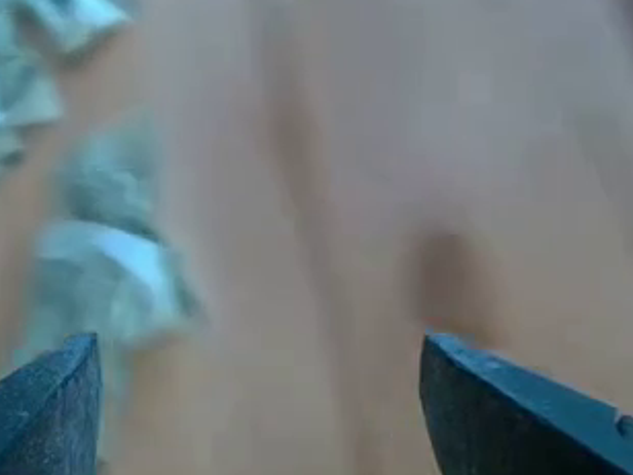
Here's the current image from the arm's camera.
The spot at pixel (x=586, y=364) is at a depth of 16.5 centimeters.
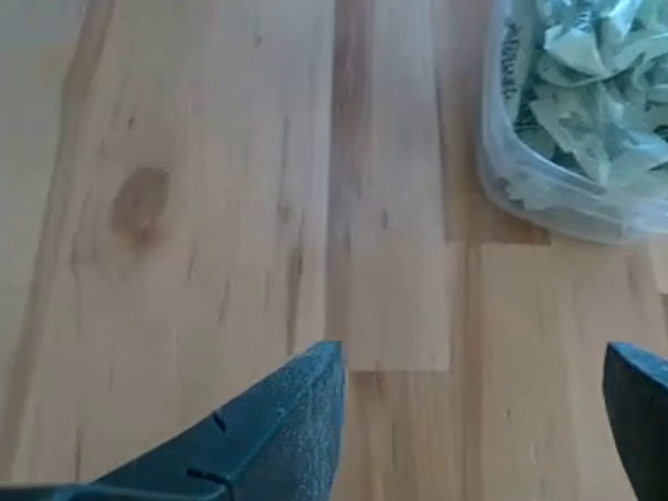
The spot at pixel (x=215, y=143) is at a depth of 22.5 centimeters.
